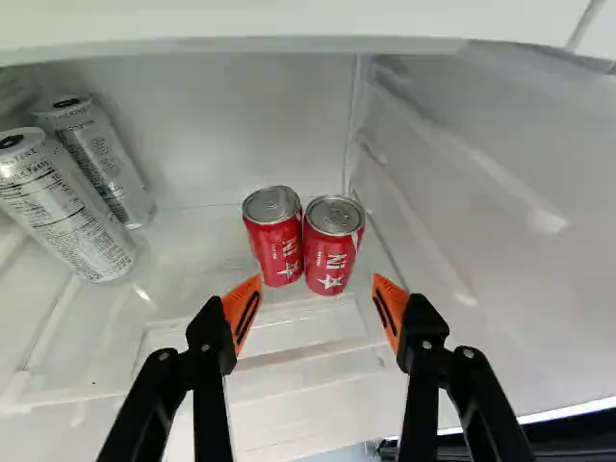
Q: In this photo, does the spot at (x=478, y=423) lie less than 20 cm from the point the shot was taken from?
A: yes
